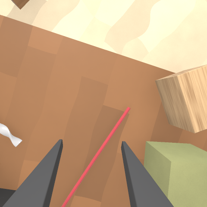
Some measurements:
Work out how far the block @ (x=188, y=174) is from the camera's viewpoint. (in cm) Close to 14.0 cm.
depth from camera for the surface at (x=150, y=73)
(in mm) Depth: 192 mm.
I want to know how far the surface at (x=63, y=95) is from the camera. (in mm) That's 183 mm.
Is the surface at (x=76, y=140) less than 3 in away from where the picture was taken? no
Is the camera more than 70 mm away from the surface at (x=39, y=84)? yes
